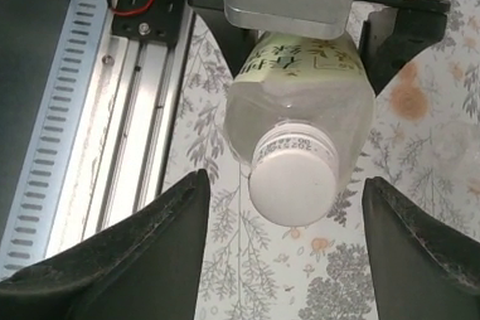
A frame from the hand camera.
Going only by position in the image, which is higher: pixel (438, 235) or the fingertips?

The fingertips.

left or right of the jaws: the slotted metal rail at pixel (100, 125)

Left.

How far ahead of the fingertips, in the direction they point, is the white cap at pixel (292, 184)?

0.6 centimeters.

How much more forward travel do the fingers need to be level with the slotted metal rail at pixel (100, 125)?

24.0 centimeters.

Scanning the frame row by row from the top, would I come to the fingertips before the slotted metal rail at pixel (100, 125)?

No.

